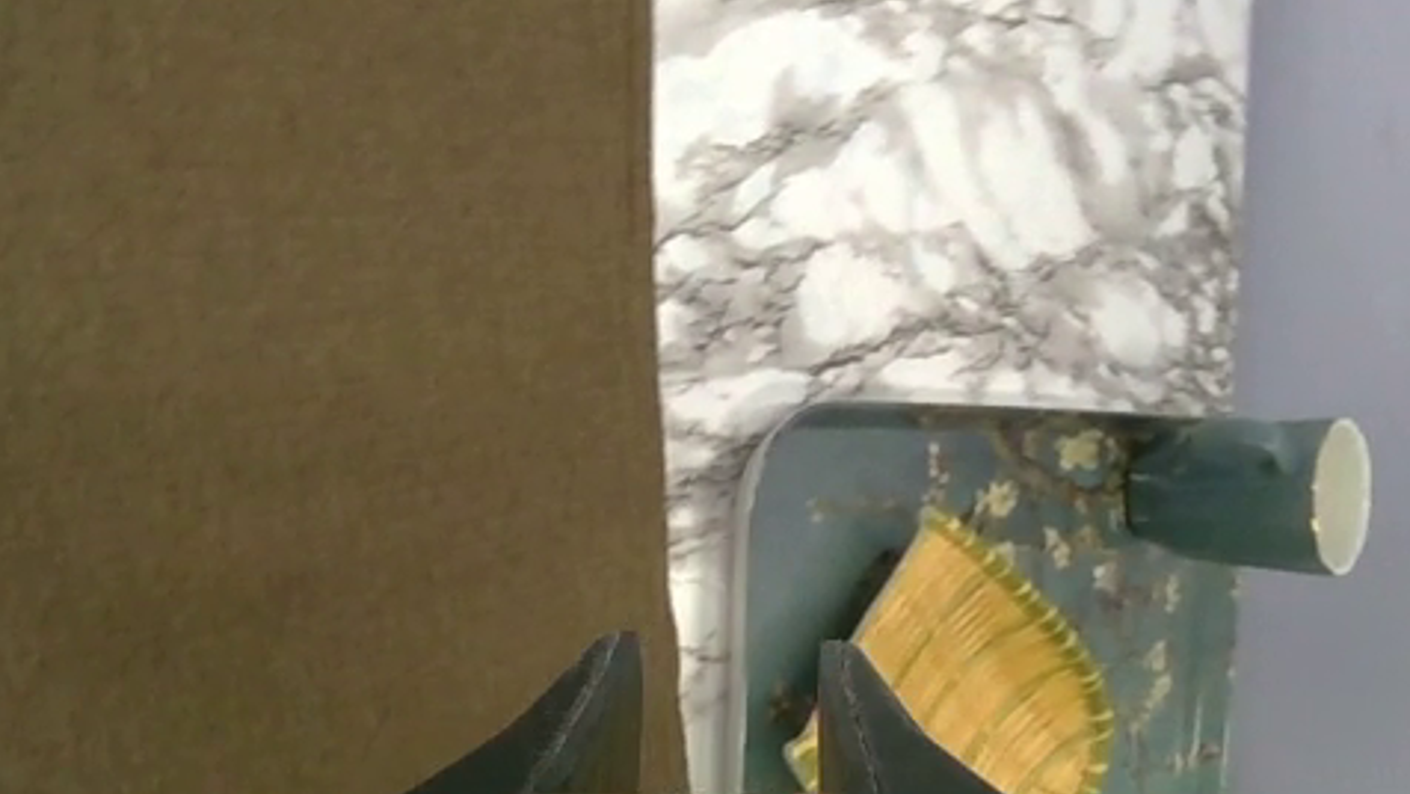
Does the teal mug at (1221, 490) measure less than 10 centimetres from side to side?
yes
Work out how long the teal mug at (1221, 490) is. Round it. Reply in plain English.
About 13 centimetres.
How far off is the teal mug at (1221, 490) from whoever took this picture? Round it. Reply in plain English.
That's 61 centimetres.
